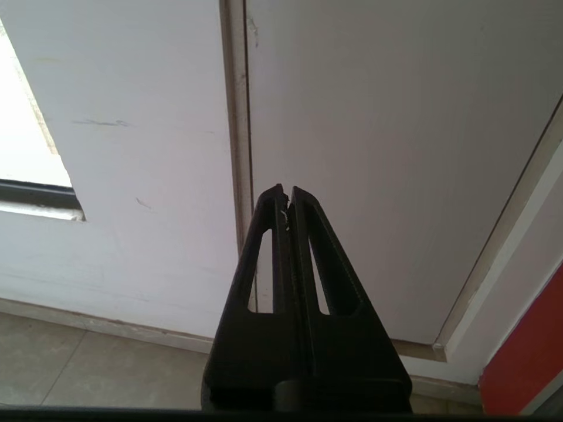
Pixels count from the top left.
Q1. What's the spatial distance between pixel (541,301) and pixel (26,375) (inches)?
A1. Close to 55.4 inches.

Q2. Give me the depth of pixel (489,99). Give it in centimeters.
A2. Estimated at 63.6 centimeters.

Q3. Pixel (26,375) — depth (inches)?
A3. I'd say 44.4 inches.

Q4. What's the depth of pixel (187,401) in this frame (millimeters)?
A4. 1067 millimeters, roughly.

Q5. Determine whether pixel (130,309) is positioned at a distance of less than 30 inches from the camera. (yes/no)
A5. no

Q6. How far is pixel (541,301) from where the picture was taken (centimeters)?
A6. I'd estimate 80.7 centimeters.

